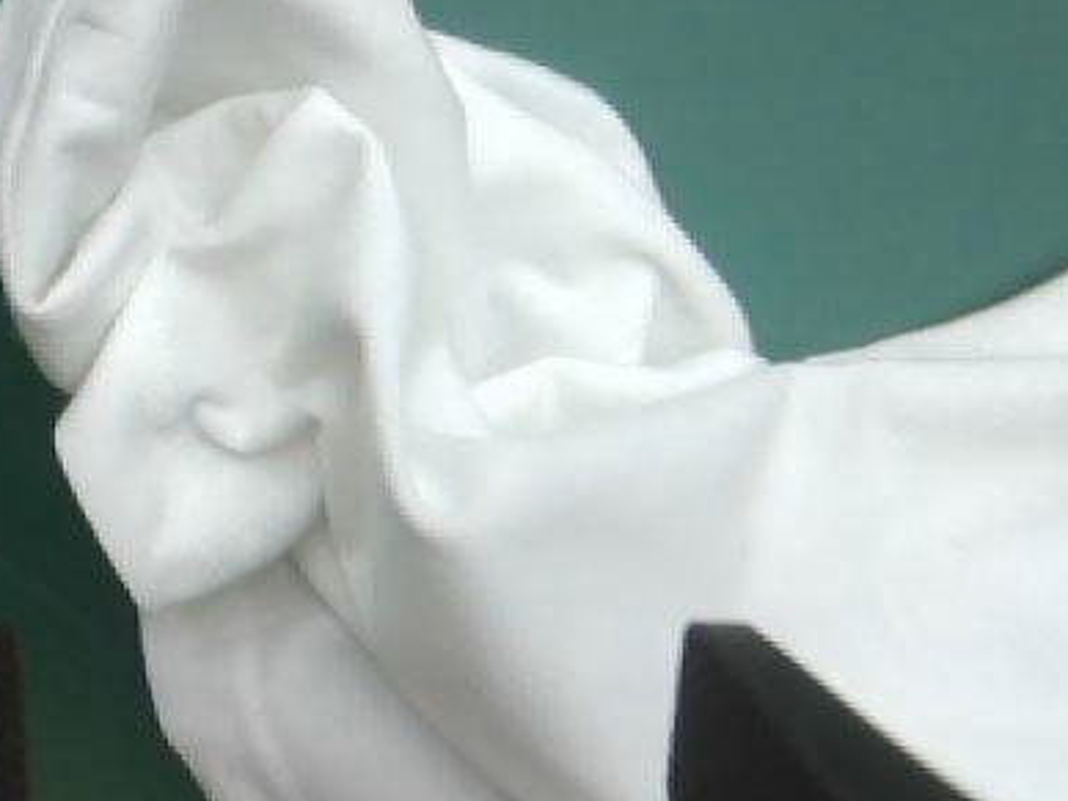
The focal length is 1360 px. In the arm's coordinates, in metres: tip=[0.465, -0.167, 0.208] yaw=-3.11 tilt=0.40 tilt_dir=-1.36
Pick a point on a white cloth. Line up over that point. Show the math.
White cloth: pixel (529, 499)
Where the gripper would land: (402, 576)
Offset right in the picture ~ 0.020 m
Offset up in the picture ~ 0.011 m
Picture right, in the arm's axes = (cos(yaw), sin(yaw)) = (cos(-3.11), sin(-3.11)) = (-1.000, -0.032)
Picture up, in the arm's axes = (-sin(yaw), cos(yaw)) = (0.032, -1.000)
Move = offset right * picture right + offset up * picture up = 0.020 * (-1.000, -0.032) + 0.011 * (0.032, -1.000) = (-0.020, -0.012) m
Target = tip + move = (0.465, -0.167) + (-0.020, -0.012) = (0.445, -0.179) m
Length of the move = sqrt((-0.020)**2 + (-0.012)**2) = 0.023 m
Lined up to begin with (within 0.02 m)? 0.023 >= 0.02, so no
